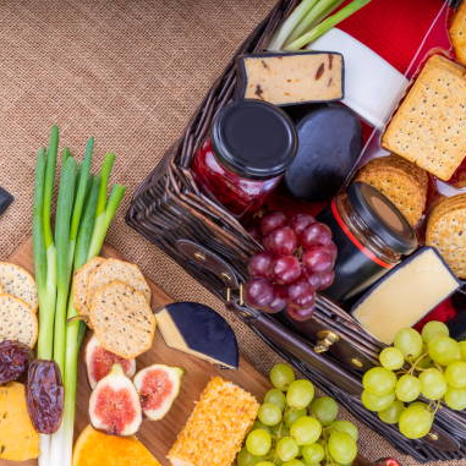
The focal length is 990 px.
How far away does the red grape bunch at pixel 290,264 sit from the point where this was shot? ~787 millimetres.
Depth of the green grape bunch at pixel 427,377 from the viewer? ~836 millimetres.
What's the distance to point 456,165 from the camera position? ~904 millimetres.
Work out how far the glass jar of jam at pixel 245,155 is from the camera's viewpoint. ~772 millimetres.
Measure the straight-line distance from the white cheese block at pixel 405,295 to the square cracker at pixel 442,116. ~169 millimetres.
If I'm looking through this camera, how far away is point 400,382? ~841 millimetres.
